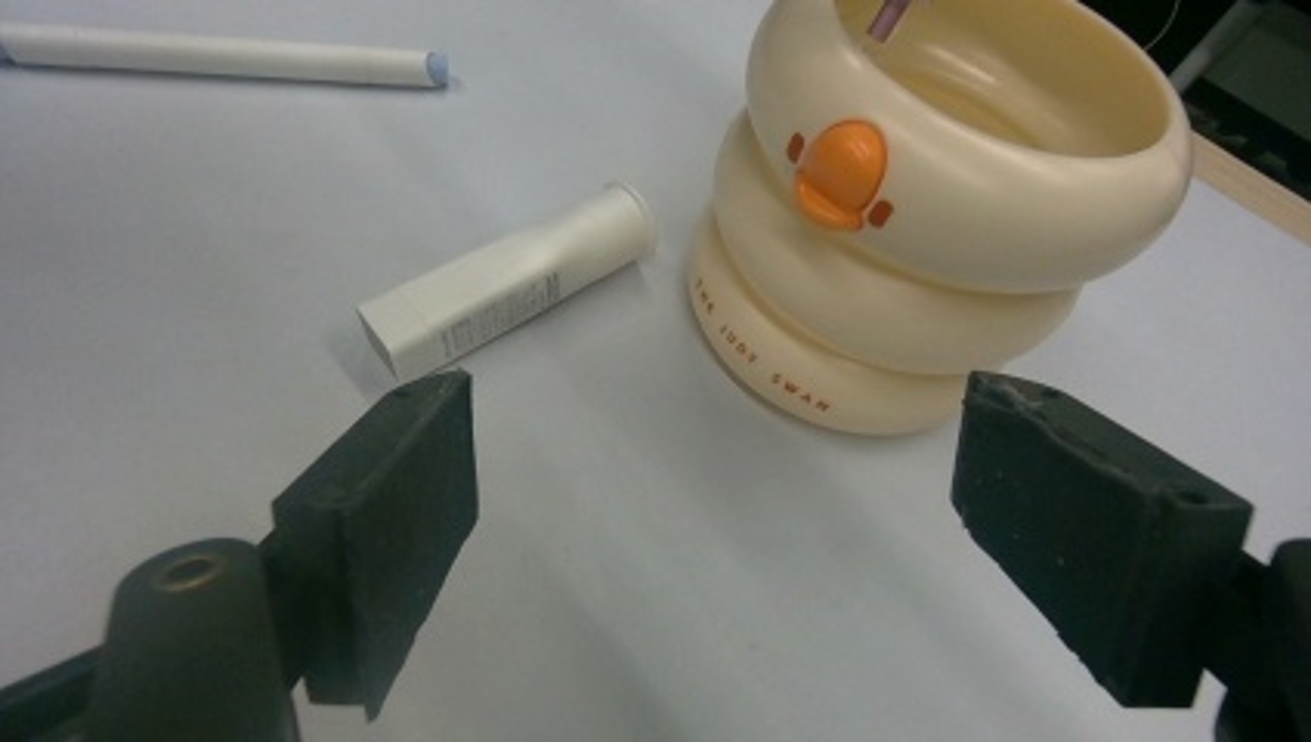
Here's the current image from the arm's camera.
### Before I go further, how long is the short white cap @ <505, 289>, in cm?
9 cm

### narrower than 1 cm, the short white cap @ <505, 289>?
No

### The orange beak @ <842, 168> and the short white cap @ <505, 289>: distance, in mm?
95 mm

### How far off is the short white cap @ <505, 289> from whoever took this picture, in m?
0.18 m

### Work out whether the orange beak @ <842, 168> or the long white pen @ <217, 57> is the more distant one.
The long white pen

